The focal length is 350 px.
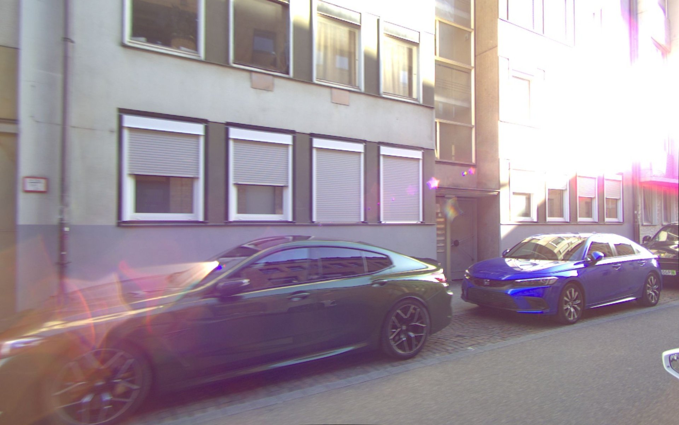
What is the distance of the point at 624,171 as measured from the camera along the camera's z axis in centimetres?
1264

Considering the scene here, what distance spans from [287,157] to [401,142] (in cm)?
275

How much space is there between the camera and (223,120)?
608 centimetres

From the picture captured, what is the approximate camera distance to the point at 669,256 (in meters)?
8.47

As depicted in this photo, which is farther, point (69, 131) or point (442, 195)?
point (442, 195)

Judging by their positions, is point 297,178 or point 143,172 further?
point 297,178

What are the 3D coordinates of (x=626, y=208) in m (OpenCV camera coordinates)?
(10.37, -0.23, 12.69)

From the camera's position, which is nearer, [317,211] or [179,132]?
[179,132]

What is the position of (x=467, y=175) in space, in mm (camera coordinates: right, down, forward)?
(3581, -1091, 9954)

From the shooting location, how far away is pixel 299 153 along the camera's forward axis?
6.74m

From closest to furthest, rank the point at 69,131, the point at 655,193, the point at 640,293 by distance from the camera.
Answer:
the point at 69,131
the point at 640,293
the point at 655,193

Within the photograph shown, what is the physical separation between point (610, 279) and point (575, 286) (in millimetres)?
972

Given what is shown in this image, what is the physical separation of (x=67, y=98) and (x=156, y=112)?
1.16m

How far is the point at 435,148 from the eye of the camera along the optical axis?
31.0 feet

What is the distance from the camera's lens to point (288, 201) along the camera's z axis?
21.9 feet

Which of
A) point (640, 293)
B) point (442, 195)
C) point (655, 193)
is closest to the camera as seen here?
point (640, 293)

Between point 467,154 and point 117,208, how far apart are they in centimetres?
884

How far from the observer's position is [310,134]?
694 cm

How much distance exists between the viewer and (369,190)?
24.7ft

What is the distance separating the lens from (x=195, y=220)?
5.94 meters

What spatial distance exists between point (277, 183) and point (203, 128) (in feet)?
5.15

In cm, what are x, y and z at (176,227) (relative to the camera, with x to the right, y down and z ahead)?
(-273, 20, 574)

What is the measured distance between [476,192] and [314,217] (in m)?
5.01
